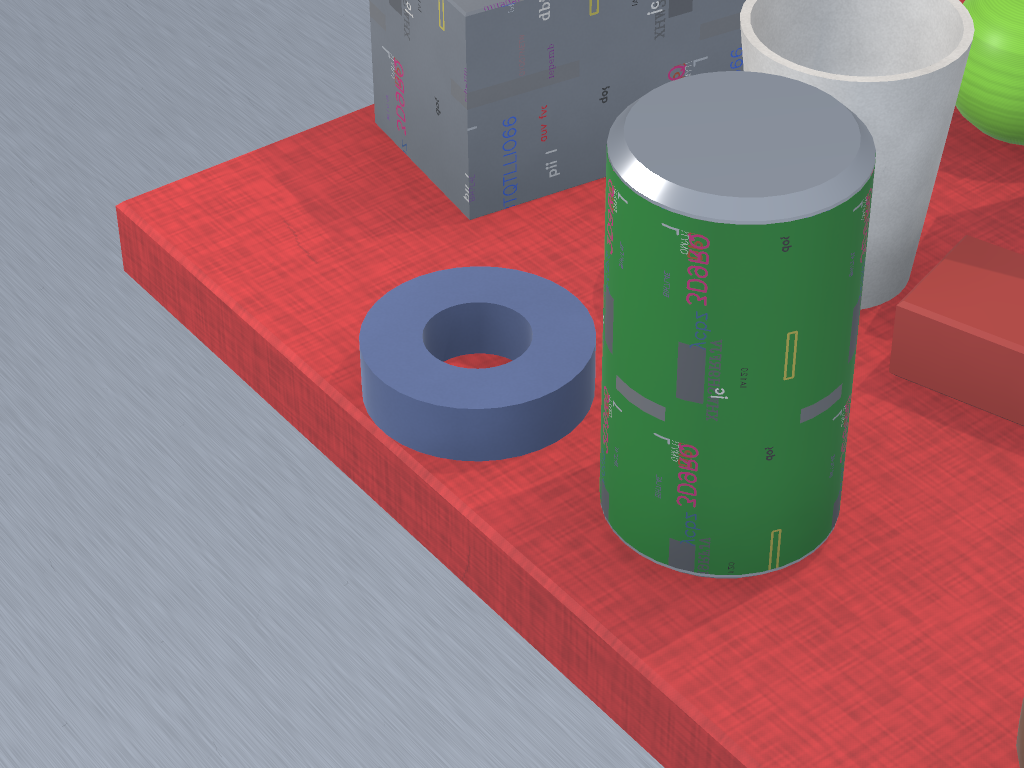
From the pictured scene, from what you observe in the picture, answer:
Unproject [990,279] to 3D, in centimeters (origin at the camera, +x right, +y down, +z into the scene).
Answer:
(14.0, -3.1, 70.4)

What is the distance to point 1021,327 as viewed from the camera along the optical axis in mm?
685

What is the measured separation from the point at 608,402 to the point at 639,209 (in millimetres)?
69

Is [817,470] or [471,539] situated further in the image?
[471,539]

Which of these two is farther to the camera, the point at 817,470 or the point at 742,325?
the point at 817,470

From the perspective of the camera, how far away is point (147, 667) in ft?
5.880

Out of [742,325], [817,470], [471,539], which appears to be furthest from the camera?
[471,539]

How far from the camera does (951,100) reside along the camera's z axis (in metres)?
0.699

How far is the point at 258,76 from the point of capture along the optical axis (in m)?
2.460

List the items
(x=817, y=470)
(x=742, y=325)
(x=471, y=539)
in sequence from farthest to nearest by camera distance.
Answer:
1. (x=471, y=539)
2. (x=817, y=470)
3. (x=742, y=325)

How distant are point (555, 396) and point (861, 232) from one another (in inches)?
4.78

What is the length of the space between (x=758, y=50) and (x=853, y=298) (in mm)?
116

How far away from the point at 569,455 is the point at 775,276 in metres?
0.125

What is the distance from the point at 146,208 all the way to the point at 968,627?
30.9 cm

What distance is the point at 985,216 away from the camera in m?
0.778

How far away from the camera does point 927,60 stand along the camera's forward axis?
72.7 cm

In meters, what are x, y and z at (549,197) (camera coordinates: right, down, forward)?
(0.012, -0.061, 0.788)

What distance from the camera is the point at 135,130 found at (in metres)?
2.380

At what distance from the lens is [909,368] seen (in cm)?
70.6

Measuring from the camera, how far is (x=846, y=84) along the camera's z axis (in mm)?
678

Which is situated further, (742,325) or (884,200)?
(884,200)

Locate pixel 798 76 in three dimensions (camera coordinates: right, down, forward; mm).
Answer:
(81, -87, 682)

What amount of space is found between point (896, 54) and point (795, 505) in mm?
175
